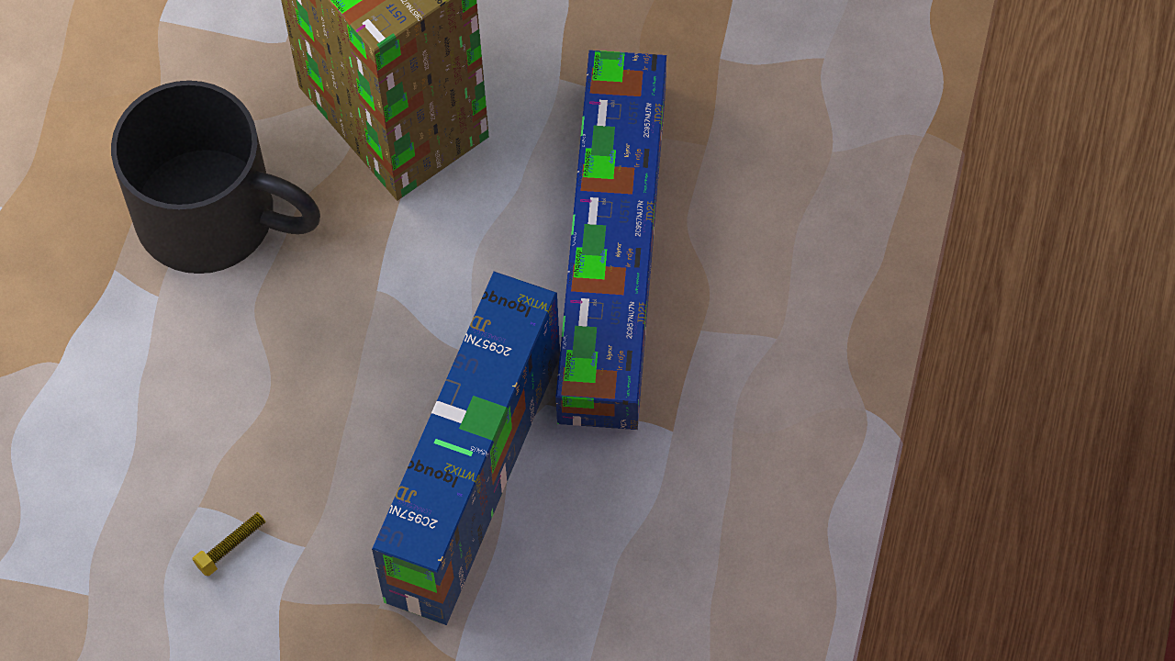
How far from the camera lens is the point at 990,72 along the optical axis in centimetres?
241.4

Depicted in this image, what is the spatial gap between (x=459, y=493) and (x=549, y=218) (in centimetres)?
22.3

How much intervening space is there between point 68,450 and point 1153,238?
3.441ft

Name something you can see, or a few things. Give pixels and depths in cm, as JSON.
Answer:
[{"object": "box", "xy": [611, 241], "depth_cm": 162.6}]

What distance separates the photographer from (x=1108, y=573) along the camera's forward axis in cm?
223.0

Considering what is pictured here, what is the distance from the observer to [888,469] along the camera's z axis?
1608 millimetres

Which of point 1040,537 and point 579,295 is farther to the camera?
point 1040,537

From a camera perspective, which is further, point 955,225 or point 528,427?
point 955,225

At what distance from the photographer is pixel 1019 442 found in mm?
2276

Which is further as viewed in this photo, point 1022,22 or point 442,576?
point 1022,22

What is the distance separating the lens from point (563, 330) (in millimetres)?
1604

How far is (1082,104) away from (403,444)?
965 millimetres

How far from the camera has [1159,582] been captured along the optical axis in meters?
2.23

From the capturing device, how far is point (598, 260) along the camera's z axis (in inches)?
63.82

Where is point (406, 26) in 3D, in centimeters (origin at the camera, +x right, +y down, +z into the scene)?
(-9.5, -15.9, 153.2)

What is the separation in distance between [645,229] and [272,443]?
0.24 metres

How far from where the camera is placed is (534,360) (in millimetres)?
1566

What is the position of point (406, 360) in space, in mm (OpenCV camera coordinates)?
(-101, 17, 1639)
